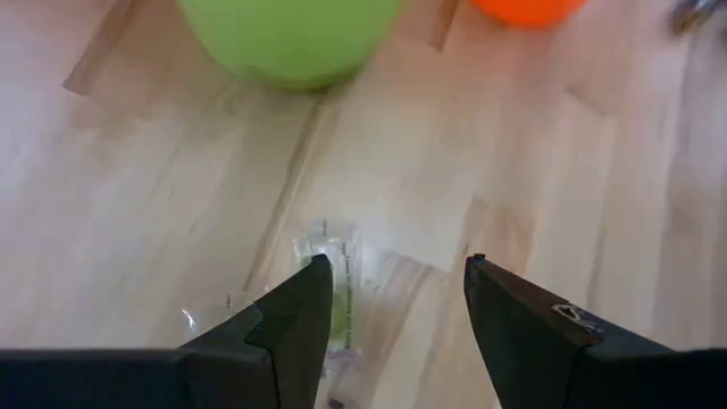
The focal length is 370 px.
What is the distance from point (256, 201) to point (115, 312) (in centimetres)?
8.0

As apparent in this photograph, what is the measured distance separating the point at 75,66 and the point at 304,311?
0.194 m

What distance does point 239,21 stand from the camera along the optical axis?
5.52 inches

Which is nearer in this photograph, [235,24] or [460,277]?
[235,24]

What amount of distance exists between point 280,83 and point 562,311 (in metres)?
0.174

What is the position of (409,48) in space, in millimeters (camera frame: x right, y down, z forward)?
(26, -98, 225)

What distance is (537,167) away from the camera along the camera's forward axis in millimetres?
227

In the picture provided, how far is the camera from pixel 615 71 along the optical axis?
0.843ft

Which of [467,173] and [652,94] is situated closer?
[467,173]

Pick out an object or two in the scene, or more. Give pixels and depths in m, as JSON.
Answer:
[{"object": "pale green sweets", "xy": [340, 323], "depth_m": 0.185}]

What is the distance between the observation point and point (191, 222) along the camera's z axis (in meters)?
0.179

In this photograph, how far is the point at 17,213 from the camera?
0.540 feet

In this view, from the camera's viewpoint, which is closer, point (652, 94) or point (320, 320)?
point (320, 320)

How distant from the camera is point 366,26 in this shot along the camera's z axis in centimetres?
15.3

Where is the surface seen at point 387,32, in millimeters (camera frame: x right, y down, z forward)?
(13, -107, 223)

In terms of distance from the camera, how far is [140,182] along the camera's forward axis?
0.178 m

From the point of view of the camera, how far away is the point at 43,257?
0.164 m

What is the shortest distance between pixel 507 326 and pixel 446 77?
0.596ft
